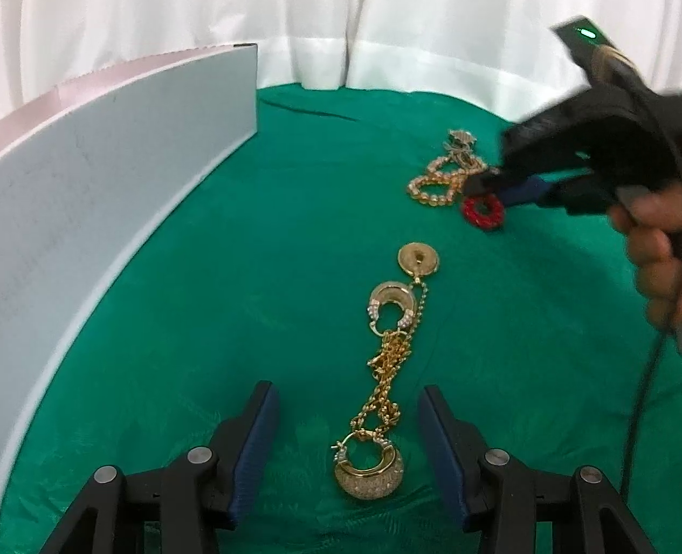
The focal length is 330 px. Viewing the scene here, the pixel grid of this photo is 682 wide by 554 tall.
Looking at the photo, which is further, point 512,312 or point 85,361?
point 512,312

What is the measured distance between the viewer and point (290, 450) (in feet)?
0.34

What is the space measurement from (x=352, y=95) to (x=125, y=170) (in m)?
0.39

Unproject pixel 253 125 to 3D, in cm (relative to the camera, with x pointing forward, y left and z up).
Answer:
(31.6, 9.2, 16.1)

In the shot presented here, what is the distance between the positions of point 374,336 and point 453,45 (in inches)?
22.07

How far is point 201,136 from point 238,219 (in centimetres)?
8.8

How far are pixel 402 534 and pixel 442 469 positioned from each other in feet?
0.10

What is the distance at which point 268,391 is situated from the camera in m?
0.10

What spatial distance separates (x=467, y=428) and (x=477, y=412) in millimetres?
39

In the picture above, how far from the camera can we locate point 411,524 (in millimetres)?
84

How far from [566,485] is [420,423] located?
0.06 m

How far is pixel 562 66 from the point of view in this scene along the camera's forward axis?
43.2 centimetres

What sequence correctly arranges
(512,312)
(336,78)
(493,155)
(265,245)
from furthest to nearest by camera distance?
(336,78) → (493,155) → (265,245) → (512,312)

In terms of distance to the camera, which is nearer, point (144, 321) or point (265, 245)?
point (144, 321)

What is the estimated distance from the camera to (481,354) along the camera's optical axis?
139mm

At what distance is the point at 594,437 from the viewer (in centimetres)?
10.4

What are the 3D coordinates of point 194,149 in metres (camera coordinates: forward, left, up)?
(0.224, 0.112, 0.100)

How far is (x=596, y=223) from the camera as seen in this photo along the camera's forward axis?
0.827ft

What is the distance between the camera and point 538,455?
0.329 feet

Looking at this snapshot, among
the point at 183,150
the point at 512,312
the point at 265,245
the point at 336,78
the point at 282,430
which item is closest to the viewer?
the point at 282,430

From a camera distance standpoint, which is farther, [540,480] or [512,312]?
[512,312]

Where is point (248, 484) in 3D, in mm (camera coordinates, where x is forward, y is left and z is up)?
(70, 24, -53)

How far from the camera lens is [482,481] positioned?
0.07 meters
